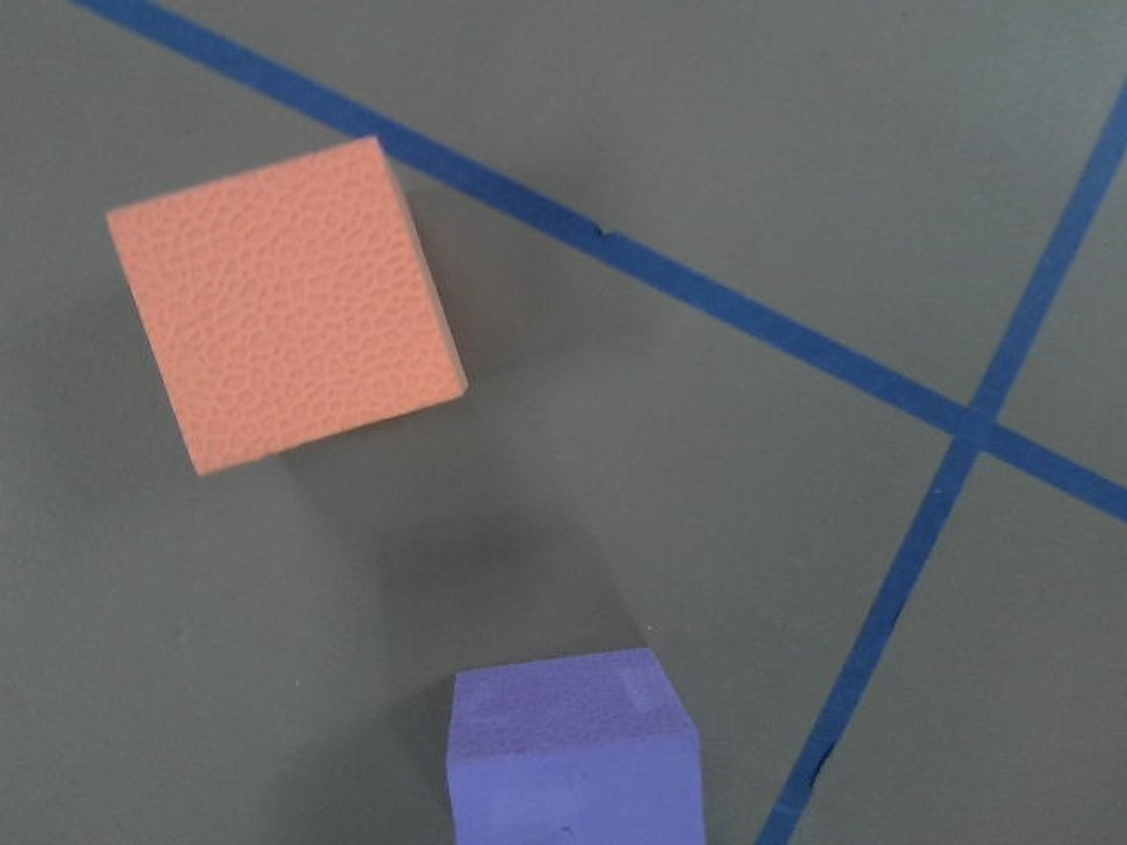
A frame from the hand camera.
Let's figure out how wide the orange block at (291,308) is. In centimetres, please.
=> about 5.9 cm
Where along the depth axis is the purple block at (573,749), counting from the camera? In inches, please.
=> about 7.2 in
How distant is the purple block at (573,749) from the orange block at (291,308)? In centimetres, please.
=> about 11.5 cm
